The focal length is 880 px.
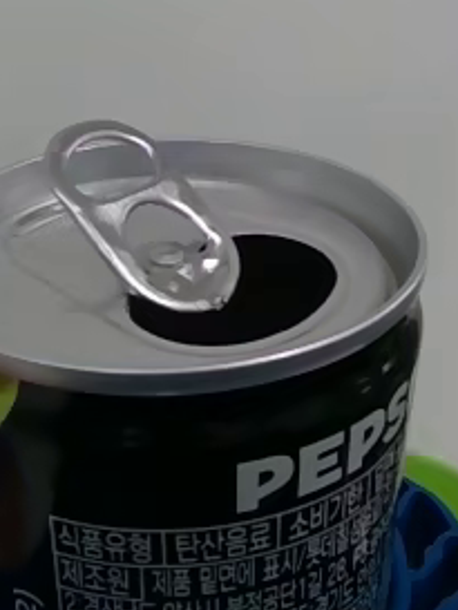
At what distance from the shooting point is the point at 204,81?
365mm

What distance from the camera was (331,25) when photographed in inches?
15.86

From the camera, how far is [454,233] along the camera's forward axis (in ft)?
1.794

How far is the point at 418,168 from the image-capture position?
493mm

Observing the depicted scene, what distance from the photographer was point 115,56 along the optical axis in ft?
1.084

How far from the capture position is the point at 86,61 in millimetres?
323

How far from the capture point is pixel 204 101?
1.212 ft

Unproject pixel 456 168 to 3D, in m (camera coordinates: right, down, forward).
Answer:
(0.135, -0.081, 0.520)

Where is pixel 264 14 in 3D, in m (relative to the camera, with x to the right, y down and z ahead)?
(0.016, -0.127, 0.373)

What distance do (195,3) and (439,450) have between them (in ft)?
1.349

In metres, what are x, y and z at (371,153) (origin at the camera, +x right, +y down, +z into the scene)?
(0.075, -0.080, 0.460)

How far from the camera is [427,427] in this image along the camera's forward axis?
62.6 cm

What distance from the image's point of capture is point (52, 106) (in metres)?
0.321
